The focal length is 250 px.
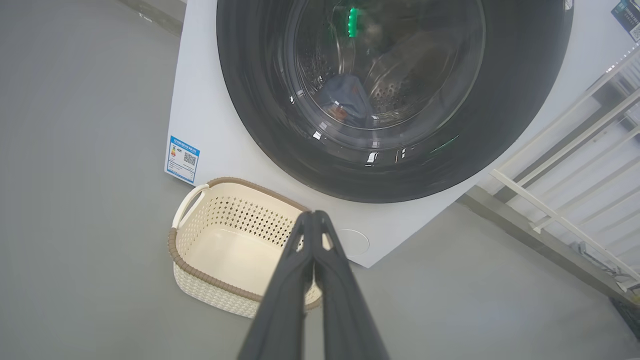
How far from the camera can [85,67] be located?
2.212 ft

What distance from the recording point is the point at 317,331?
0.48m

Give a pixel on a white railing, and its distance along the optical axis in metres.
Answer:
(575, 164), 1.194 metres

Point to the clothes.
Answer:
(345, 99)

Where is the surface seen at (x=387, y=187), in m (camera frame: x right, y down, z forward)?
(0.124, 0.023, 0.440)

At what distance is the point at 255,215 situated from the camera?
56.0 centimetres

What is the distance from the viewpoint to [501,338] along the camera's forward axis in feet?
2.42

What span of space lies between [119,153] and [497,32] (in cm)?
76.4

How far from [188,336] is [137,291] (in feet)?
0.38

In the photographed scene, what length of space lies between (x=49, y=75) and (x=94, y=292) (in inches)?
23.86

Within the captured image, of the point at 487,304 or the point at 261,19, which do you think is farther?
the point at 487,304

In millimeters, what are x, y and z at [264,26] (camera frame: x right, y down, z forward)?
(-80, -219, 356)

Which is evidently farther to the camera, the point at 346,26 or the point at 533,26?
the point at 346,26

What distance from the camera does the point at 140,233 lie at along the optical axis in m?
0.48

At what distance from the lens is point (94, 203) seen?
46.9 centimetres

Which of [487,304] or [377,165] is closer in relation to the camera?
[377,165]

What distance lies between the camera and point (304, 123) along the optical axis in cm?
43.5

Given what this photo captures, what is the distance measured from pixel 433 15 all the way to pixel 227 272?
0.58 meters

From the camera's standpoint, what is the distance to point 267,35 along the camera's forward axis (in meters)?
0.36
